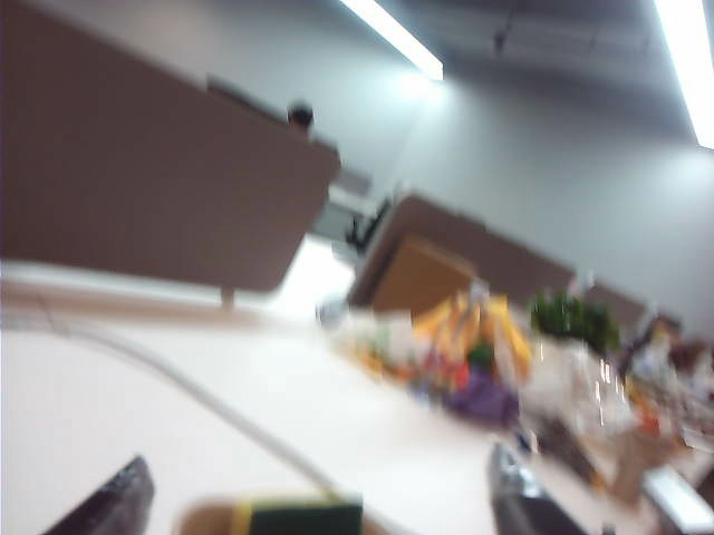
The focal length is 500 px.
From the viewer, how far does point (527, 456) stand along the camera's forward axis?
823 mm

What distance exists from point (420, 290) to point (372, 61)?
324.7 cm

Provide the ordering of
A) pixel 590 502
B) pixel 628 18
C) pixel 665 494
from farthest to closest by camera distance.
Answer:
pixel 628 18 > pixel 590 502 > pixel 665 494

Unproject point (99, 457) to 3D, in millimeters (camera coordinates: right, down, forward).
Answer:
(-213, 151, 408)

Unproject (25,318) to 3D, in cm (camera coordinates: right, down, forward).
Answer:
(-36.3, 5.2, 54.2)

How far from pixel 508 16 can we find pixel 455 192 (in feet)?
3.918

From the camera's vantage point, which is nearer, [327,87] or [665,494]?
[665,494]

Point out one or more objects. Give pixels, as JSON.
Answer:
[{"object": "sponge", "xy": [302, 518]}]

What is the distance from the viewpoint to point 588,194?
125.55 inches

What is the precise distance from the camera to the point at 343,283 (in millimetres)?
1290

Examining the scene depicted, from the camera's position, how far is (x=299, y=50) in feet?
11.799

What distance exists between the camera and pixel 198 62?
3396mm

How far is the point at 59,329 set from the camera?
1.819ft

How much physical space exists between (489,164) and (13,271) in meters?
3.339

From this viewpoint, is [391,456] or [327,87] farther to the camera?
[327,87]

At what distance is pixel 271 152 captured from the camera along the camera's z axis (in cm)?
74.4

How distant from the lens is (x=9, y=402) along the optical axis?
418 mm

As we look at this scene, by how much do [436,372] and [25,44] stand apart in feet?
2.270
